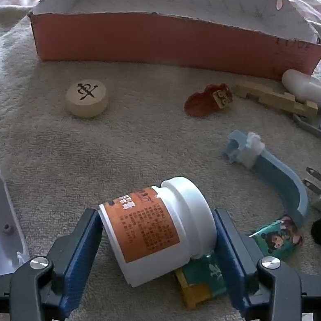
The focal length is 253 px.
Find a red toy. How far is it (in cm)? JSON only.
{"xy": [207, 105], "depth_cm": 18.1}
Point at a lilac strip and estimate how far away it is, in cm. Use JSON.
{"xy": [0, 223], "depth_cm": 11.8}
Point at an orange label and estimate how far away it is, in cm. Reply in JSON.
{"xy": [160, 235], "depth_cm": 9.4}
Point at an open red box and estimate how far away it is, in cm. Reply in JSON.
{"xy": [177, 36], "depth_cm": 18.8}
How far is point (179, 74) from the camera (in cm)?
21.1
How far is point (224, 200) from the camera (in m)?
0.146
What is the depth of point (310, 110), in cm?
18.5
